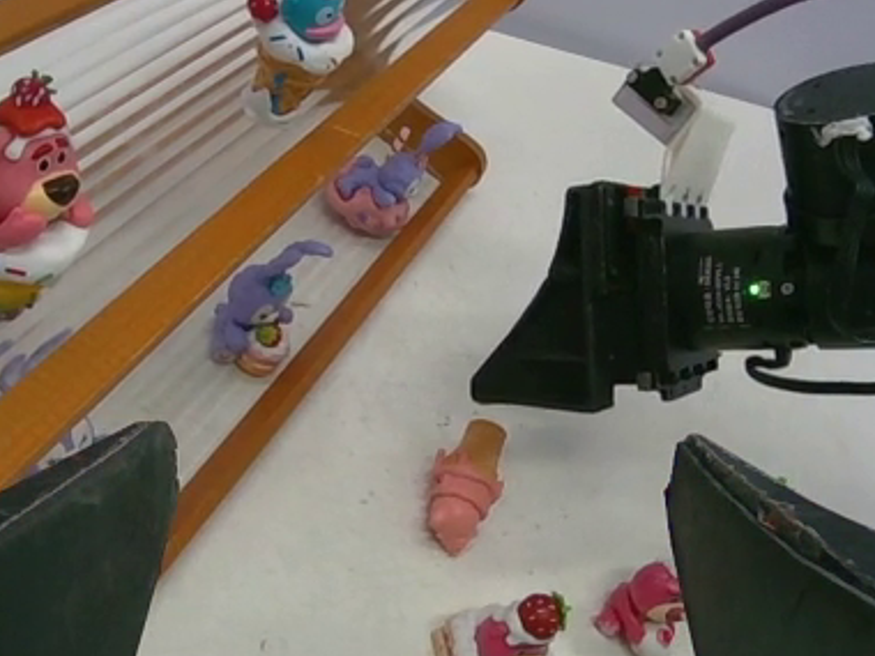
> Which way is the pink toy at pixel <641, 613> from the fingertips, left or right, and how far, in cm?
Right: 10.8 cm
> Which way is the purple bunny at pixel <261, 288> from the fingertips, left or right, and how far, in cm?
Left: 9.6 cm
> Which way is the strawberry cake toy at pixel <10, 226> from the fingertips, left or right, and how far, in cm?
Left: 11.7 cm
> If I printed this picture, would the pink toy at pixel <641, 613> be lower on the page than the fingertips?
Yes
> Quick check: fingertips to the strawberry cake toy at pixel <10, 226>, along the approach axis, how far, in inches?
3.9 in
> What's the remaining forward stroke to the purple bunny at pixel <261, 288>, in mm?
238 mm
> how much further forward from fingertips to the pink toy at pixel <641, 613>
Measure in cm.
11.9 cm
